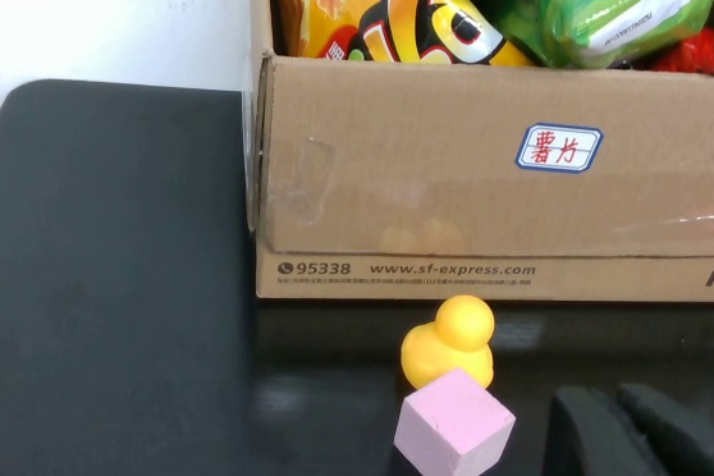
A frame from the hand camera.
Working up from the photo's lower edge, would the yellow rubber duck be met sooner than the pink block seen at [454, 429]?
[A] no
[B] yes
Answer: A
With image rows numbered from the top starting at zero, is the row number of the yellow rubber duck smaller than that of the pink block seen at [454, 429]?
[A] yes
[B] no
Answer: A
